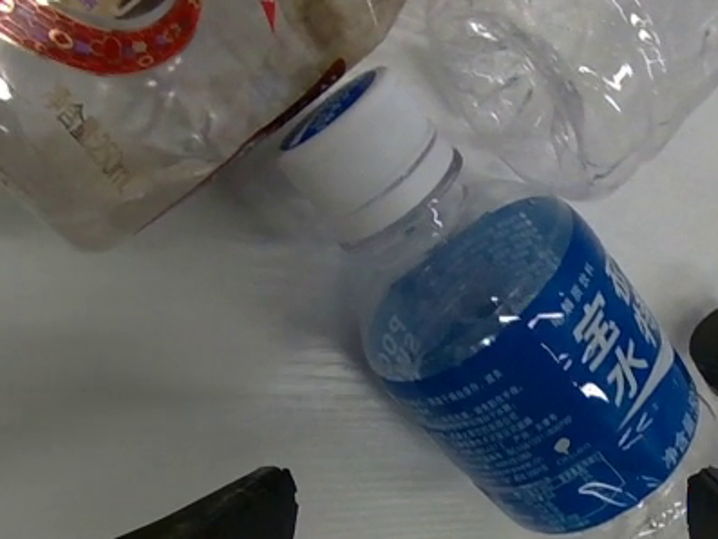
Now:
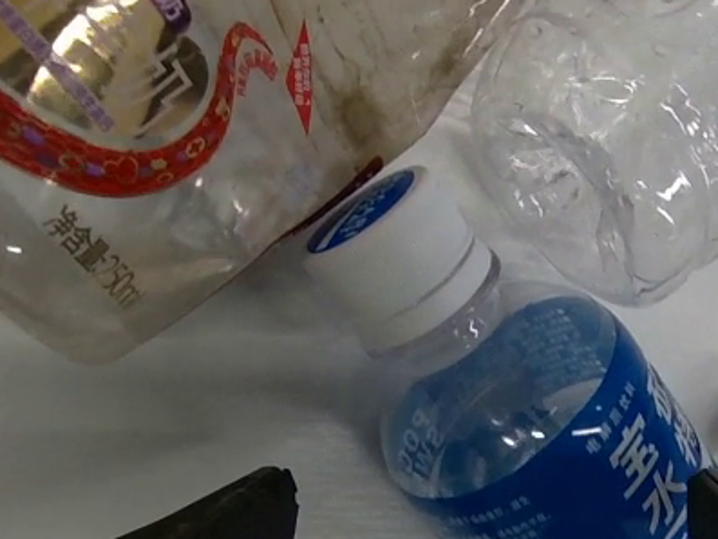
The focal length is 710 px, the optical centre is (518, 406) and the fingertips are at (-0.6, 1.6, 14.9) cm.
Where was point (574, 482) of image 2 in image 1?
[542, 354]
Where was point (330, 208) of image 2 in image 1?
[298, 110]
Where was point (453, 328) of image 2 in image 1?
[419, 217]
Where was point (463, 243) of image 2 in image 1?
[426, 135]
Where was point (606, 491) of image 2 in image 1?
[572, 363]
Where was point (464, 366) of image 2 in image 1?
[433, 260]
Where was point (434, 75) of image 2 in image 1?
out of view
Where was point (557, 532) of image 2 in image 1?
[530, 405]
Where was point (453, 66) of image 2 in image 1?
out of view
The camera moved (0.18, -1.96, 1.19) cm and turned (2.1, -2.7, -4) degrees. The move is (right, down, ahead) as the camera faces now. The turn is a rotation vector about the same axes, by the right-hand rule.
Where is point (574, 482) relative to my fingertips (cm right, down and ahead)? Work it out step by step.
In image 1: (542, 354)
Lens distortion: small
Corrected for the turn = (542, 354) rotated by (-2.1, 2.7, 4) degrees = (578, 383)
Disparity in y = 383 - 482 = -99 px
Pixels from centre = 383 - 406 = -23 px
Depth = (focal length · move down - pixels from centre · move ahead) / disparity = (710 · (-1.96) - (-23) · 1.19) / (-99) = (-1391.6 - (-27.37)) / (-99) = -1364.23 / (-99) = 13.8 cm
Right of the camera = (x - centre x) · depth / focal length = (574 - 518) · 13.8 / 710 = 1.1 cm
Down from the camera = (y - centre y) · depth / focal length = (482 - 406) · 13.8 / 710 = 1.5 cm
Offset = (right, down, depth) - fingertips = (1.1, 1.5, 13.8) - (-0.6, 1.6, 14.9) = (1.7, -0.1, -1.1) cm
Would the fingertips close on that exact spot? maybe
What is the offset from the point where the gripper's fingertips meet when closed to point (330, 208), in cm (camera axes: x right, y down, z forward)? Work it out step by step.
In image 1: (298, 110)
Lens distortion: small
Corrected for the turn = (298, 110) rotated by (-2.1, 2.7, 4) degrees = (357, 131)
Disparity in y = 131 - 208 = -77 px
Pixels from centre = 131 - 406 = -275 px
Depth = (focal length · move down - pixels from centre · move ahead) / disparity = (710 · (-1.96) - (-275) · 1.19) / (-77) = (-1391.6 - (-327.25)) / (-77) = -1064.35 / (-77) = 13.8 cm
Right of the camera = (x - centre x) · depth / focal length = (330 - 518) · 13.8 / 710 = -3.7 cm
Down from the camera = (y - centre y) · depth / focal length = (208 - 406) · 13.8 / 710 = -3.8 cm
Offset = (right, down, depth) - fingertips = (-3.7, -3.8, 13.8) - (-0.6, 1.6, 14.9) = (-3.1, -5.4, -1.1) cm
Would the fingertips close on that exact spot? no
